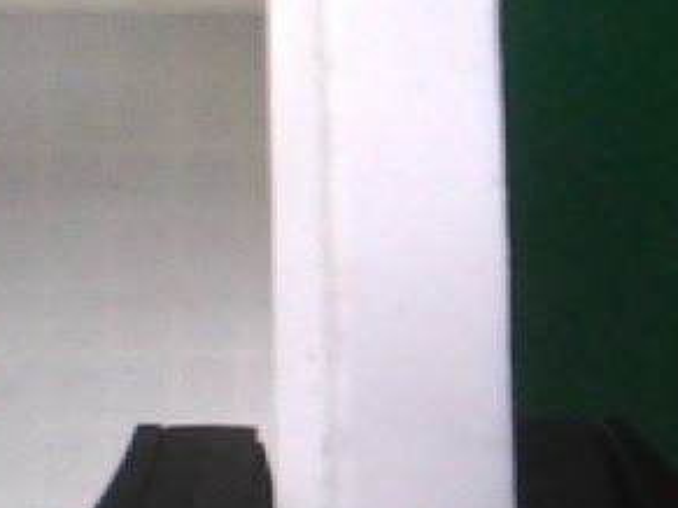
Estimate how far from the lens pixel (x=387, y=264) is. ~95 millimeters
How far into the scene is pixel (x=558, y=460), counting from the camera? ~106 millimeters
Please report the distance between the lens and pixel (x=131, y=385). ~314 millimeters
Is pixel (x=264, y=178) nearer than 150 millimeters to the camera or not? no
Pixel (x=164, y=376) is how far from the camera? ~314 millimeters
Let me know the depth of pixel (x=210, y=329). ~314 millimeters
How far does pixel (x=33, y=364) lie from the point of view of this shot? ~316 millimeters
